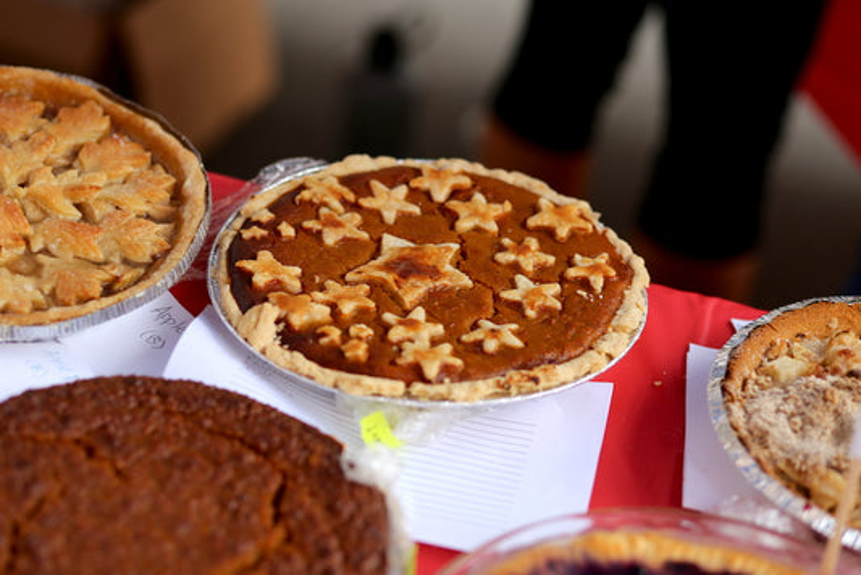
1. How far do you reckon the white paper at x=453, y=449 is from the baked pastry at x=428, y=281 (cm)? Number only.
10.2
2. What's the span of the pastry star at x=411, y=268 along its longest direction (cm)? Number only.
6.7
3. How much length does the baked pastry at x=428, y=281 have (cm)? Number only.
23.6
